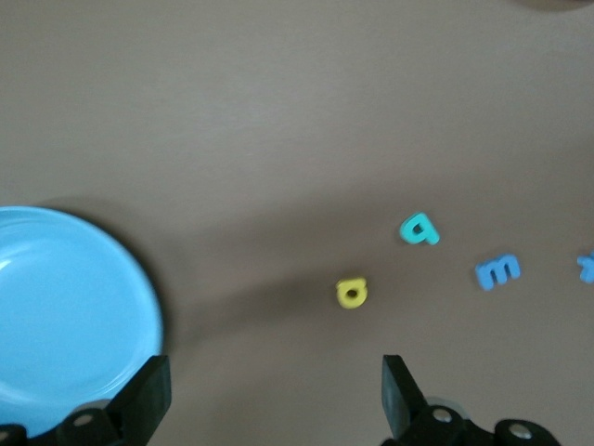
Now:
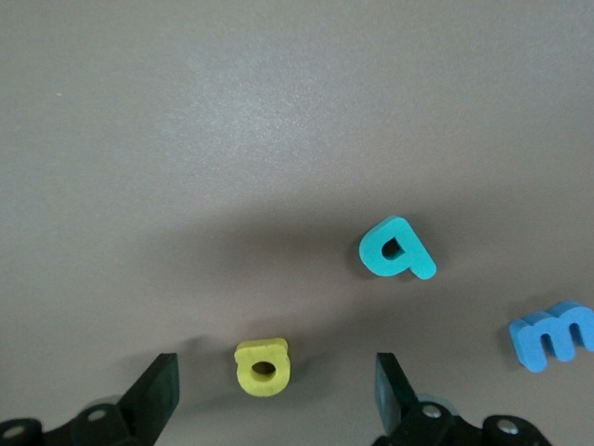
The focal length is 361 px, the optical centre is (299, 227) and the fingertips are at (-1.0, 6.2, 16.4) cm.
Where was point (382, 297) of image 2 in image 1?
[412, 255]
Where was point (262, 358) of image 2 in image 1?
[351, 287]
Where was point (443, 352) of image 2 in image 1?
[442, 282]
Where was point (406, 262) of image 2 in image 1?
[424, 235]
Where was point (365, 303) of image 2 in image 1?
[404, 258]
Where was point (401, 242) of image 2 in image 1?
[422, 225]
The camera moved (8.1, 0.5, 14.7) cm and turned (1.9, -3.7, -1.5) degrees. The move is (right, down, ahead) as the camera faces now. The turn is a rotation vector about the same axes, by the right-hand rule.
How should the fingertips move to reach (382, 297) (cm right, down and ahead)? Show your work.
In image 1: (412, 255)
Lens distortion: small
Corrected for the turn = (412, 255) rotated by (-1.9, 3.7, 1.5) degrees = (438, 271)
Disparity in x = 438 - 382 = 56 px
Pixels from centre = 438 - 299 = 139 px
Depth = (focal length * move right - pixels from centre * move ahead) / disparity = (361 * 8.1 - 139 * 14.7) / 56 = (2924.1 - 2043.3) / 56 = 880.8 / 56 = 15.7 cm
Right of the camera = (x - centre x) * depth / focal length = (382 - 299) * 15.7 / 361 = 3.6 cm
Down from the camera = (y - centre y) * depth / focal length = (297 - 227) * 15.7 / 361 = 3.0 cm
Offset = (right, down, depth) - fingertips = (3.6, 3.0, 15.7) - (-1.0, 6.2, 16.4) = (4.6, -3.2, -0.7) cm
Between the fingers? no
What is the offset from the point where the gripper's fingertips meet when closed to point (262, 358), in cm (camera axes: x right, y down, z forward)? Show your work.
In image 1: (351, 287)
Lens distortion: small
Corrected for the turn = (351, 287) rotated by (-1.9, 3.7, 1.5) degrees = (374, 302)
Disparity in x = 374 - 262 = 112 px
Pixels from centre = 374 - 299 = 75 px
Depth = (focal length * move right - pixels from centre * move ahead) / disparity = (361 * 8.1 - 75 * 14.7) / 112 = (2924.1 - 1102.5) / 112 = 1821.6 / 112 = 16.3 cm
Right of the camera = (x - centre x) * depth / focal length = (262 - 299) * 16.3 / 361 = -1.7 cm
Down from the camera = (y - centre y) * depth / focal length = (358 - 227) * 16.3 / 361 = 5.9 cm
Offset = (right, down, depth) - fingertips = (-1.7, 5.9, 16.3) - (-1.0, 6.2, 16.4) = (-0.7, -0.3, -0.1) cm
Between the fingers? yes
